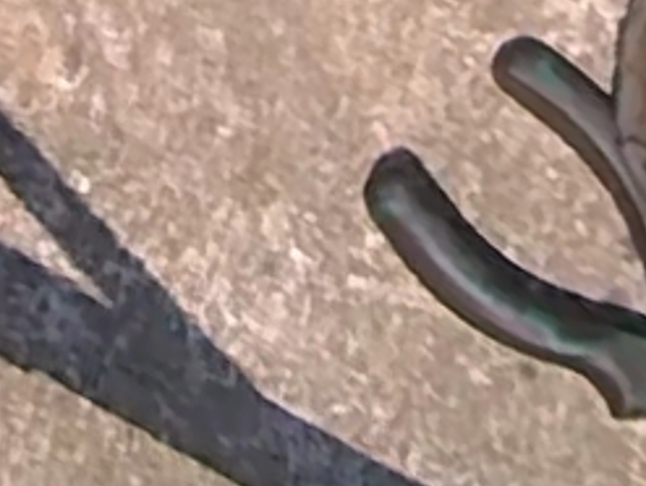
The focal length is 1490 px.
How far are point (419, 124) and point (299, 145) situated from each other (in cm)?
3.2

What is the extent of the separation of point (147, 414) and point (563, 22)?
15.0 cm

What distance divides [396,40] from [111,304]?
4.03 inches

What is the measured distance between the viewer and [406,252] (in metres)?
0.37

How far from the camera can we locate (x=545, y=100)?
37.7 cm

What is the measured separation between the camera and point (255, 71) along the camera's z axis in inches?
15.44

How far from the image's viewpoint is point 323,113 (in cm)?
39.1

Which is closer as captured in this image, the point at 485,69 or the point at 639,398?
the point at 639,398

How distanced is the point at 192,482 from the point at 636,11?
0.537ft

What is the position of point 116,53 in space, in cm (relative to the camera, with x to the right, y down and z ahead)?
(-5.5, -5.0, 39.2)

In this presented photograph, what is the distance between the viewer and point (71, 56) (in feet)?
1.28

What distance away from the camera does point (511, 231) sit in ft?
1.26

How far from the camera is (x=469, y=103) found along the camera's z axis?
392mm

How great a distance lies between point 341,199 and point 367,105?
0.03m

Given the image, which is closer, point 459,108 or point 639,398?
point 639,398

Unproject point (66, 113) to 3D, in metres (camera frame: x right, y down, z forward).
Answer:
(-0.067, -0.034, 0.388)

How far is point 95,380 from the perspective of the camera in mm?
376

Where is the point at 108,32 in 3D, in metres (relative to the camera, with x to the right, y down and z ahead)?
(-0.057, -0.056, 0.393)

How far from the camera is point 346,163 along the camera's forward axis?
1.272 feet

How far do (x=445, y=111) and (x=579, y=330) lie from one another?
69mm
